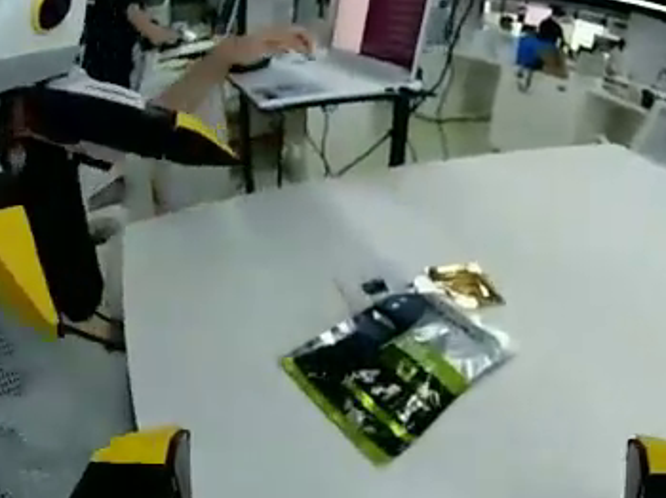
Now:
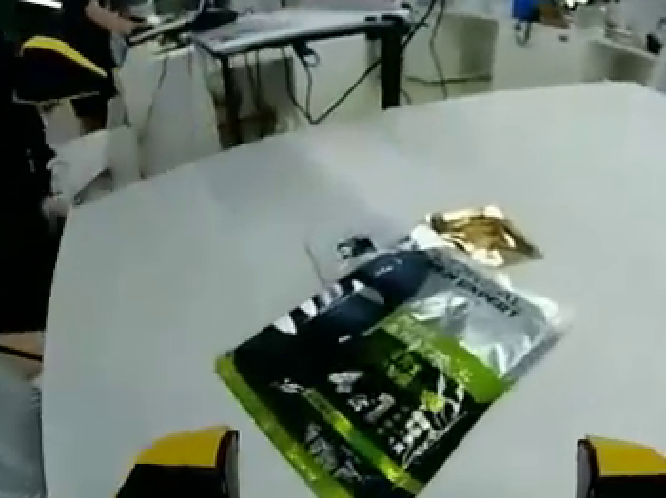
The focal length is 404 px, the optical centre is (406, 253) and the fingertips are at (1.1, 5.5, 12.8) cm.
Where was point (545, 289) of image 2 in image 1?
[503, 326]
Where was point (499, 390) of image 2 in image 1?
[465, 388]
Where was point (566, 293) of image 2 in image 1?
[518, 330]
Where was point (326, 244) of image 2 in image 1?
[351, 282]
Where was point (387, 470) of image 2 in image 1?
[394, 429]
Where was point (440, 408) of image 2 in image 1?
[428, 395]
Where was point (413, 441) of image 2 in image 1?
[411, 413]
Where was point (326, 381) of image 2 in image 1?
[357, 375]
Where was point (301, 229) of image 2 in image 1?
[329, 267]
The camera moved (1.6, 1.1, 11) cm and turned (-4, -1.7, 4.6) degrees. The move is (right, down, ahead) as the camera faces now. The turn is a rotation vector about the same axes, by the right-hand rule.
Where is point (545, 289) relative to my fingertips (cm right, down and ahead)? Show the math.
Same point in image 1: (503, 326)
Lens distortion: small
With the camera's turn undone = (503, 326) rotated by (4, 1.7, -4.6) degrees = (519, 289)
Disparity in x = 519 - 545 = -26 px
Pixels from centre = 519 - 406 = 113 px
Depth = (focal length × move right - pixels from centre × move ahead) / disparity = (404 × 1.6 - 113 × 11) / (-26) = (646.4 - 1243) / (-26) = -596.6 / (-26) = 22.9 cm
Right of the camera ≈ 8.2 cm
Down from the camera ≈ 2.2 cm
Offset = (right, down, depth) - fingertips = (8.2, 2.2, 22.9) - (1.1, 5.5, 12.8) = (7.1, -3.3, 10.1) cm
Is that point where the fingertips would close? no
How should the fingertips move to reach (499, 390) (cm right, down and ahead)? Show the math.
Same point in image 1: (465, 388)
Lens distortion: small
With the camera's turn undone = (465, 388) rotated by (4, 1.7, -4.6) degrees = (485, 352)
Disparity in y = 352 - 390 = -38 px
Pixels from centre = 352 - 253 = 99 px
Depth = (focal length × move down - pixels from centre × move ahead) / disparity = (404 × 1.1 - 99 × 11) / (-38) = (444.4 - 1089) / (-38) = -644.6 / (-38) = 17.0 cm
Right of the camera ≈ 4.1 cm
Down from the camera ≈ 6.1 cm
Offset = (right, down, depth) - fingertips = (4.1, 6.1, 17.0) - (1.1, 5.5, 12.8) = (3.0, 0.6, 4.2) cm
Is that point where the fingertips would close? no
